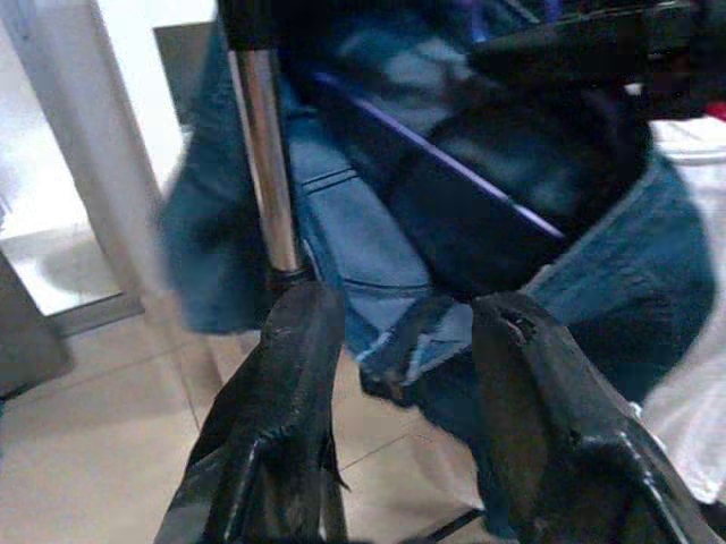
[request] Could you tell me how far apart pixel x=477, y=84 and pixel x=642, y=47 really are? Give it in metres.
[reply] 0.073 metres
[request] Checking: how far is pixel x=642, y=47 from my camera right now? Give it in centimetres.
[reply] 17.3 centimetres
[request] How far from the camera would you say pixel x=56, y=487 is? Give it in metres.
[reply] 0.879 metres
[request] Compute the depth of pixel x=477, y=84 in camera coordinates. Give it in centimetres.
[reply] 22.5 centimetres
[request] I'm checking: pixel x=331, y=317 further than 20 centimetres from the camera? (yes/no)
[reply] no
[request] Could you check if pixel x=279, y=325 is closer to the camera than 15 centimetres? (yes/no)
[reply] yes
